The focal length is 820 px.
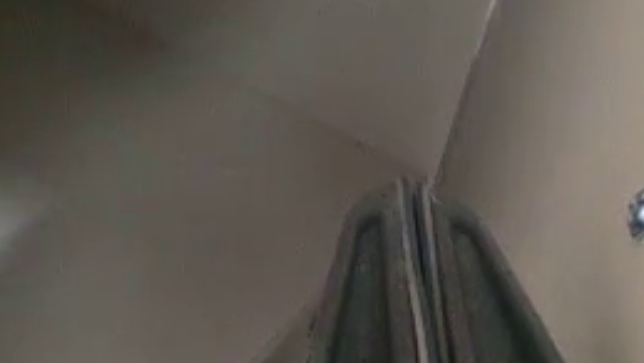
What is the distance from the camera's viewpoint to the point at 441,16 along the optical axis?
49.4cm

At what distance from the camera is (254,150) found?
53.5cm

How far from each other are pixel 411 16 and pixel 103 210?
0.712ft

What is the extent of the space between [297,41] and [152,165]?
130 millimetres

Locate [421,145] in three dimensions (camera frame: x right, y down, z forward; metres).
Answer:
(0.067, -0.023, 0.541)

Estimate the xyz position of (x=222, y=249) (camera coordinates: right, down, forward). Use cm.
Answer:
(-5.5, 3.9, 45.9)

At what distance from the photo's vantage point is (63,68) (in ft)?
1.86

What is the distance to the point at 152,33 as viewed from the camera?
0.61 metres

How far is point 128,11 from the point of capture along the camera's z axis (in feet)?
2.02

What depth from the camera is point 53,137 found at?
509 mm

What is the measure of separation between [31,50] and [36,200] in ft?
0.51

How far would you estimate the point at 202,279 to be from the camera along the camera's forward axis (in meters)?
0.44

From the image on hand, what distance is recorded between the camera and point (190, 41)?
0.60m

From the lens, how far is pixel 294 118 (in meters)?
0.57

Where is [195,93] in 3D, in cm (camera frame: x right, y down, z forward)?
(-8.6, -6.0, 57.2)
